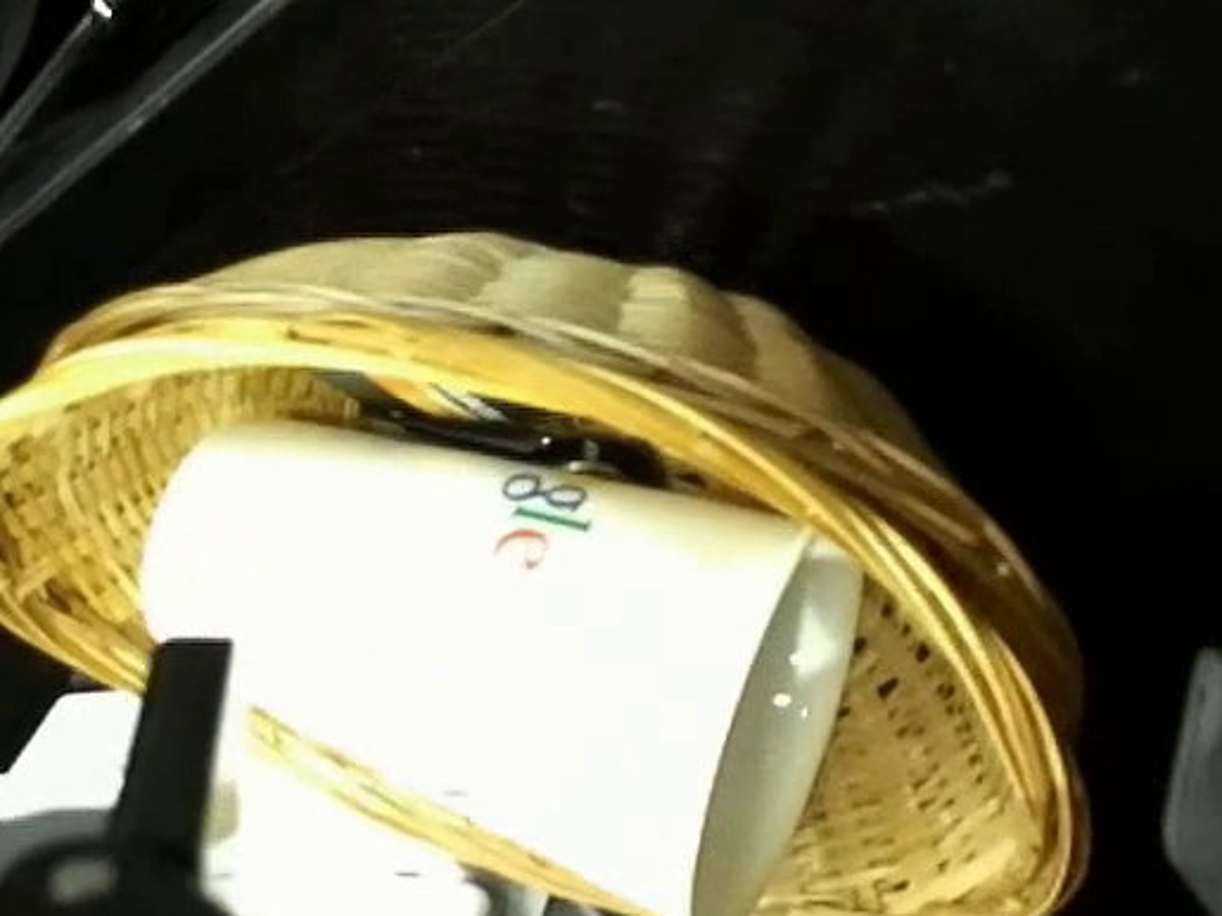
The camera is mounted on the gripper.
[request] Looking at the white cup at pixel <546, 634>, how wide is it? Give it in cm. Answer in a sentence.
[reply] It's about 6.9 centimeters across.
[request] I'm wondering how far the wicker basket at pixel <936, 855> is from the white cup at pixel <546, 634>. Give it in cm. Answer in a sentence.
[reply] It's about 9.1 centimeters.
